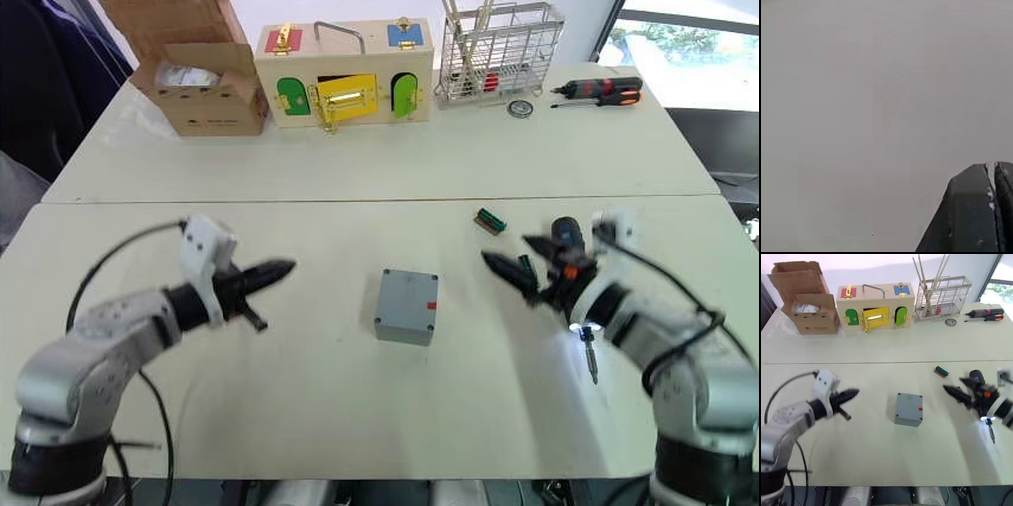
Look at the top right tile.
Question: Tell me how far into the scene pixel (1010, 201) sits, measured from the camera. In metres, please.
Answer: 0.073 metres or so.

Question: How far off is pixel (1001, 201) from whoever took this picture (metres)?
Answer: The depth is 0.077 metres.

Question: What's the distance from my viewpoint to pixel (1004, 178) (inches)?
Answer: Roughly 3.1 inches from the viewpoint.

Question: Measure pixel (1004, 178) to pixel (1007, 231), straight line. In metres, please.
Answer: About 0.012 metres apart.

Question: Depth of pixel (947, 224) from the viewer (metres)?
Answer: 0.072 metres from the camera.

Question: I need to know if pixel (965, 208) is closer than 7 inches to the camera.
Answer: Yes

